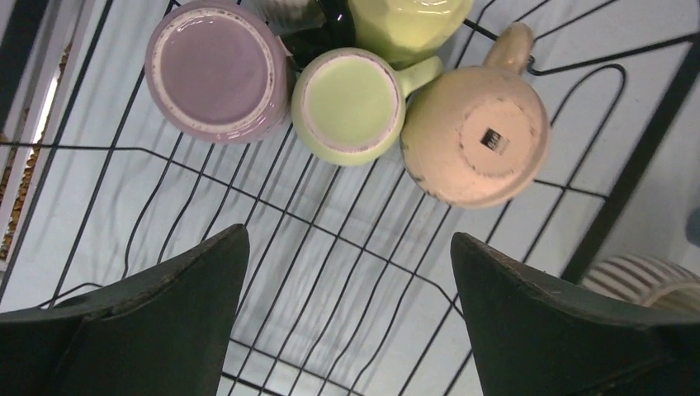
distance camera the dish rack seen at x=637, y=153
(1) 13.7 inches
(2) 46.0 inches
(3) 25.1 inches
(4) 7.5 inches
4
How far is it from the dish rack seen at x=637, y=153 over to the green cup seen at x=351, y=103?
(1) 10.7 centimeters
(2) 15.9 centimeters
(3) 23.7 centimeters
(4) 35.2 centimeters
2
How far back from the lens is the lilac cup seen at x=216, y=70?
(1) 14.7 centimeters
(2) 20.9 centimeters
2
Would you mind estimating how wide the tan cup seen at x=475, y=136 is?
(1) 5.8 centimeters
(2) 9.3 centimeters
2
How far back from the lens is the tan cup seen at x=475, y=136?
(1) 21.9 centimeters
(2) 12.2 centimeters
1
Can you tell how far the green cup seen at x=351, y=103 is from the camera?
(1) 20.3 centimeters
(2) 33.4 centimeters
1
